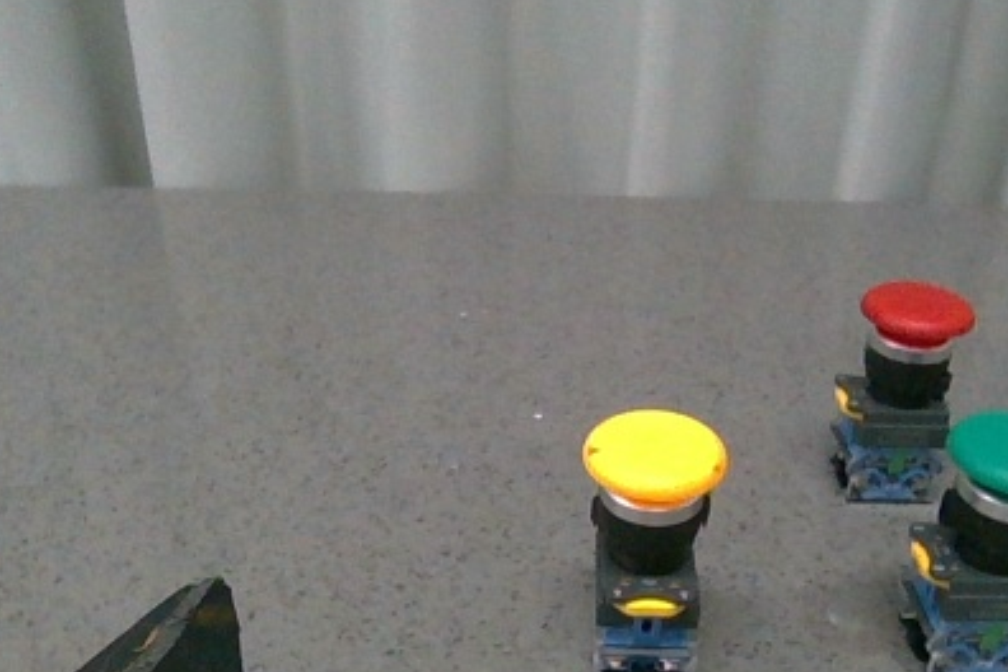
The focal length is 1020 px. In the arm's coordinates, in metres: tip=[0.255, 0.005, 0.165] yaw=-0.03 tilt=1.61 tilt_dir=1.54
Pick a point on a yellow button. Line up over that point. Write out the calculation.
Yellow button: at (652, 456)
Where the gripper would land: below the picture
Error right in the picture ≈ 0.025 m
Error up in the picture ≈ 0.148 m
Picture right, in the arm's axes = (cos(yaw), sin(yaw)) = (cos(-0.03), sin(-0.03)) = (1.000, -0.030)
Picture up, in the arm's axes = (-sin(yaw), cos(yaw)) = (0.030, 1.000)
Move = error right * picture right + error up * picture up = 0.025 * (1.000, -0.030) + 0.148 * (0.030, 1.000) = (0.029, 0.147) m
New position = tip + move = (0.255, 0.005) + (0.029, 0.147) = (0.284, 0.152) m
Distance to move = sqrt(0.029^2 + 0.147^2) = 0.150 m
Lined up before moving (within 0.02 m)? 0.150 >= 0.02, so no
